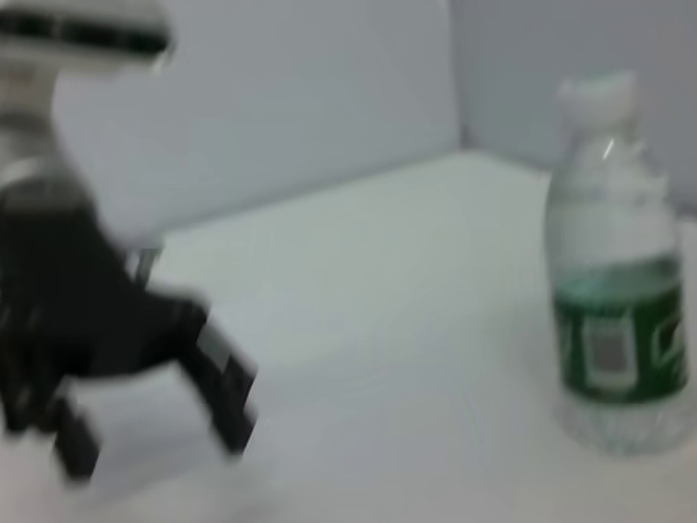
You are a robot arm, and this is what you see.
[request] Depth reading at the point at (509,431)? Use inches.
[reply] 19.5
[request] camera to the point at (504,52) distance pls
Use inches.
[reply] 35.1
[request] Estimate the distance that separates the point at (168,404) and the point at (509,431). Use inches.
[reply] 8.1
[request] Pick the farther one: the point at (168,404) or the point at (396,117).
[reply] point at (396,117)
